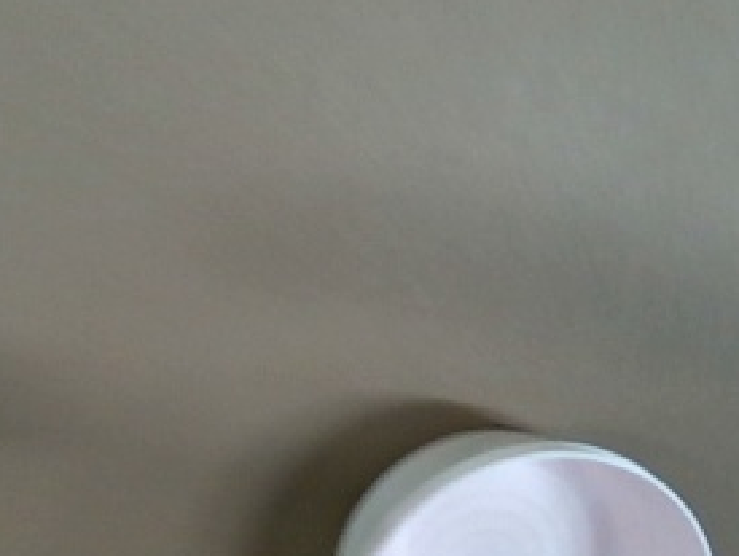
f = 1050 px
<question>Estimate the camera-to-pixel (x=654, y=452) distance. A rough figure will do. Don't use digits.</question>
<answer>three hundred sixty millimetres</answer>
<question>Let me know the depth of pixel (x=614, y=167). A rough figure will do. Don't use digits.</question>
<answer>three hundred thirty-six millimetres</answer>
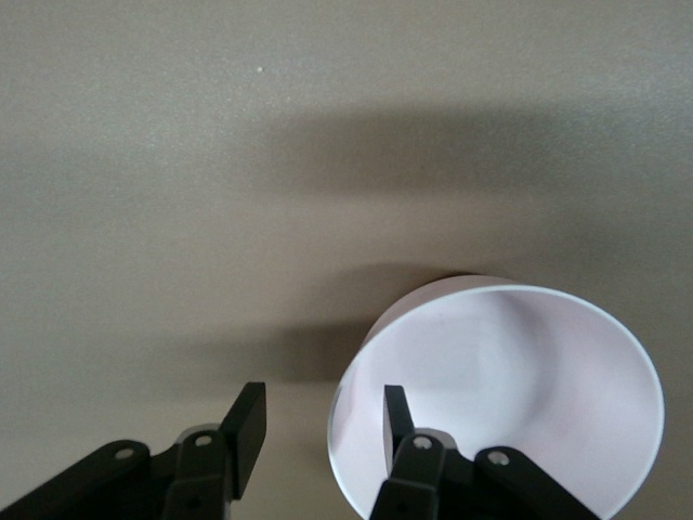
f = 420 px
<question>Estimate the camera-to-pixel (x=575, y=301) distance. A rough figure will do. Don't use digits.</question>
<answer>one hundred forty-two millimetres</answer>
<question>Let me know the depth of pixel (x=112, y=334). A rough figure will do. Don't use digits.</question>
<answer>one hundred eighty-seven millimetres</answer>
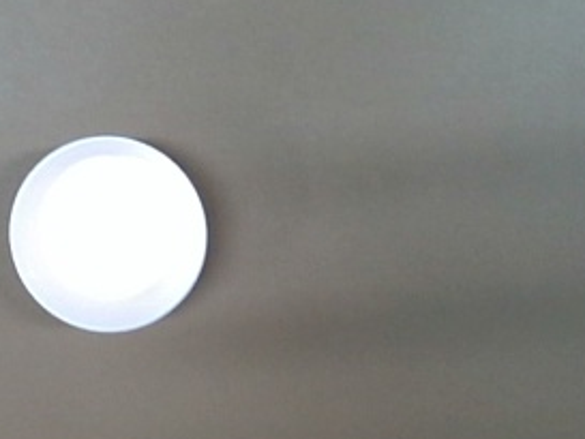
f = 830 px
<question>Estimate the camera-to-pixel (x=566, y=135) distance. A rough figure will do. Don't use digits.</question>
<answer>five hundred eighty-one millimetres</answer>
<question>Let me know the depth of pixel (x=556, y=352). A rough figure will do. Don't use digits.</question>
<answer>five hundred ninety-nine millimetres</answer>
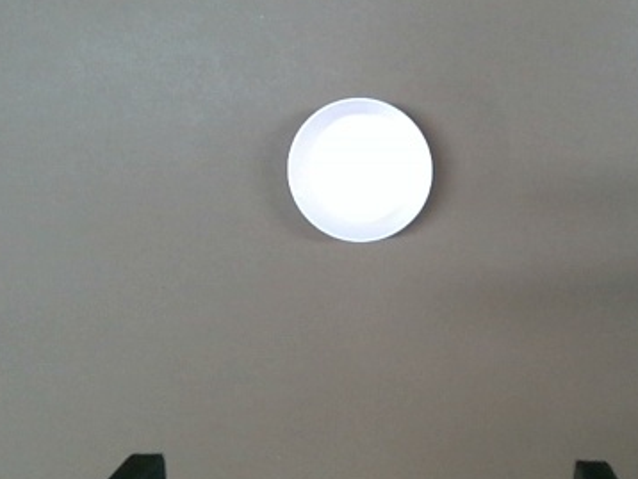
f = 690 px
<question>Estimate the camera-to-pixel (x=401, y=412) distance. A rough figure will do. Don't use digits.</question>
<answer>six hundred forty-eight millimetres</answer>
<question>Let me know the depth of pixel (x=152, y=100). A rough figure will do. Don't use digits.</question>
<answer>six hundred twenty-seven millimetres</answer>
